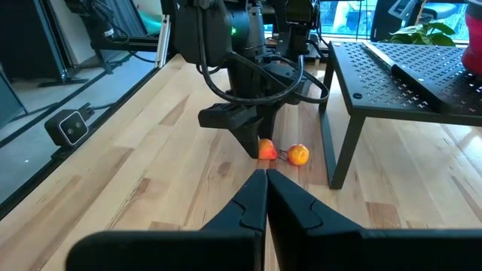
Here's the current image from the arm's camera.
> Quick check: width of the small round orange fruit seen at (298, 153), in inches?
1.2 in.
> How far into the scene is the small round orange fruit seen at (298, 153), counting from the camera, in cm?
36.0 cm.
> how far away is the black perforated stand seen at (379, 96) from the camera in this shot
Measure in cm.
26.7 cm.
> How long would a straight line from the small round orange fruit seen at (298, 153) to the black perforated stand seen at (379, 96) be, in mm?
134 mm.
